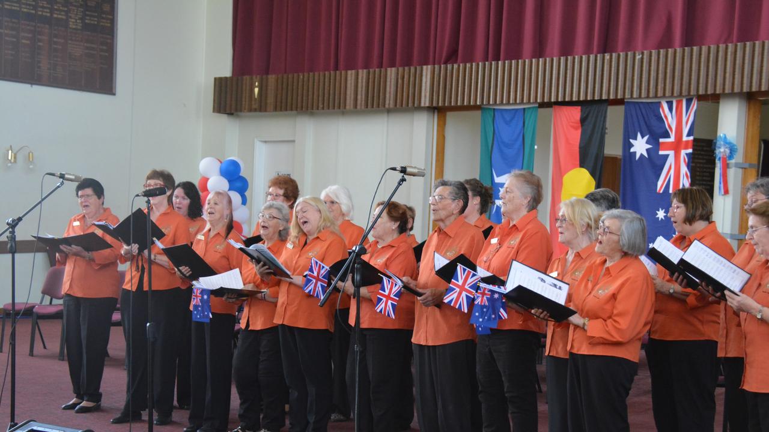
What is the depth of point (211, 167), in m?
8.969
